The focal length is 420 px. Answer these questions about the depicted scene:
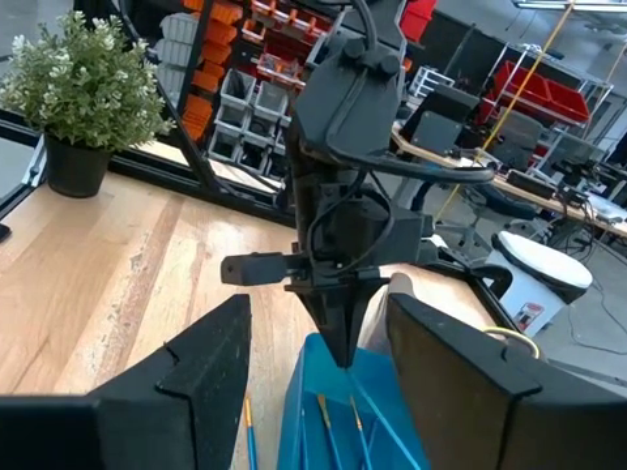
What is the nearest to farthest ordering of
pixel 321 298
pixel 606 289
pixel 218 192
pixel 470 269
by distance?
1. pixel 321 298
2. pixel 218 192
3. pixel 470 269
4. pixel 606 289

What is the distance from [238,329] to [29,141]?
67.4 cm

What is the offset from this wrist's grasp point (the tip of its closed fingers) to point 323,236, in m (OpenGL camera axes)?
(0.006, 0.017, -0.211)

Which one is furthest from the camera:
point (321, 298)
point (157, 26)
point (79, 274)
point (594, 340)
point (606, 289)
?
point (606, 289)

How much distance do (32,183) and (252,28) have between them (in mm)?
1913

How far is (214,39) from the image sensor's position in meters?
2.412

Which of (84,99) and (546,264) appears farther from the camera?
(546,264)

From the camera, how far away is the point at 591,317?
339.5cm

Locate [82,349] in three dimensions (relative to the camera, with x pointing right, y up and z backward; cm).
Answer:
(-20.3, -10.1, -35.2)

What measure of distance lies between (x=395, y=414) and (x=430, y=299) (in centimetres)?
30.3

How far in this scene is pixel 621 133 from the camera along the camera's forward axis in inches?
197.86

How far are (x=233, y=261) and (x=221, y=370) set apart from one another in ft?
0.781

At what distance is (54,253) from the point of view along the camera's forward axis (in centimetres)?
43.3

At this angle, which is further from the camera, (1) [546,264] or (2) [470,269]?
(1) [546,264]

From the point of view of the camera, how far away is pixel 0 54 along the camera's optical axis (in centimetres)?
294.4

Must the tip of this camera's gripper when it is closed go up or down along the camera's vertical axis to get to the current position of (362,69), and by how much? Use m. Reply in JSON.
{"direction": "up", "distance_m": 0.124}

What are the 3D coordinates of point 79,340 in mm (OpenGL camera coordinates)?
(-211, -94, -358)

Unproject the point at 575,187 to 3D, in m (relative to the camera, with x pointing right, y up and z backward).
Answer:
(1.694, 0.311, -2.888)

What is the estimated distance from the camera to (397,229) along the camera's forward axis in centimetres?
29.1

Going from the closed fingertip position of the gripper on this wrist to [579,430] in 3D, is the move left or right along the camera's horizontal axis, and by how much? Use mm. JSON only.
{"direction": "right", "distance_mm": 29}

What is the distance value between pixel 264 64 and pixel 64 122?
1.972 m

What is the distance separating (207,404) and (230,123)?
2425mm

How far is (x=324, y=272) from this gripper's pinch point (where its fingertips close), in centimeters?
21.2

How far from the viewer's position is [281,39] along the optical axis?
2195 mm

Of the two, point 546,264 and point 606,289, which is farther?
point 606,289

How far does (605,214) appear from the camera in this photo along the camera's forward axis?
2.754 meters

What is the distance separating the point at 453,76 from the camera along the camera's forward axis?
16.477 ft
